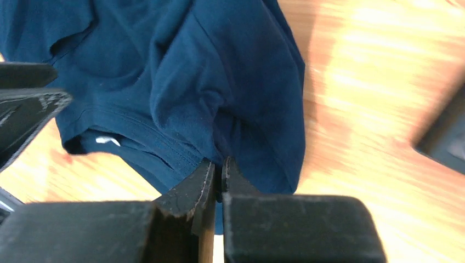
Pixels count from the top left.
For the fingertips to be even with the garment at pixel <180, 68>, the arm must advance 59 mm.
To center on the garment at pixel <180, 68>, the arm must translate left.
